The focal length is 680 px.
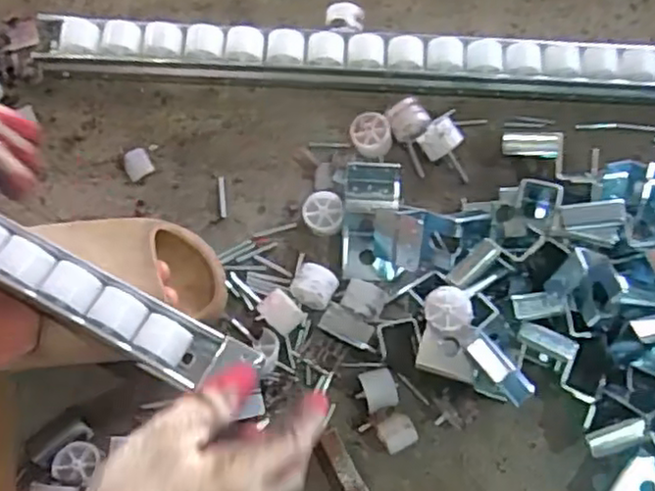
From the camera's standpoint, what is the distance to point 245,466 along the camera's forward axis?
1.284 ft

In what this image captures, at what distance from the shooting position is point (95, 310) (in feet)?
1.56

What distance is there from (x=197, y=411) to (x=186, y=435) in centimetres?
1.6

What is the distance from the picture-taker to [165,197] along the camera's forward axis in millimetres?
630

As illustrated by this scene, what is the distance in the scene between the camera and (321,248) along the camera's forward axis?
61.8cm

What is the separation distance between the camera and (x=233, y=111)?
643mm

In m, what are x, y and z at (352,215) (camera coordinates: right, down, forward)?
(0.023, -0.026, 0.604)

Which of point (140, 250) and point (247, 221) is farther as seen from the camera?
point (247, 221)

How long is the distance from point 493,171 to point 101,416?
1.316 feet

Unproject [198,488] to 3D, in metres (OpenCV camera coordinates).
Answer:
(-0.070, 0.133, 0.374)

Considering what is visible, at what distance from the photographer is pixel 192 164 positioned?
0.64m

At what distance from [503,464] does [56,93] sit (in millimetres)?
521

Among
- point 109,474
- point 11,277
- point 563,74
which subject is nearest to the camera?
point 109,474

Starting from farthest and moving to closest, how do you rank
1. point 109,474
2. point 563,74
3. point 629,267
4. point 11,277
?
1. point 563,74
2. point 629,267
3. point 11,277
4. point 109,474

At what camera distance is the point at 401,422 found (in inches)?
20.91

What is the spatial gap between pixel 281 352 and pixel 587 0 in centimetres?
45.2

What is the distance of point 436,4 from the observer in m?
0.68

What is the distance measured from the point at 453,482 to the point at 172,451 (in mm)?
268

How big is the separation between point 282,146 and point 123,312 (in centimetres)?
23.3

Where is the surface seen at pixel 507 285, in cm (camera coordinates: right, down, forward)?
(15.0, 3.4, 56.1)

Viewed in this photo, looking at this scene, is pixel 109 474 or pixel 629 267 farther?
pixel 629 267

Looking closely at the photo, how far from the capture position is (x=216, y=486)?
378 mm
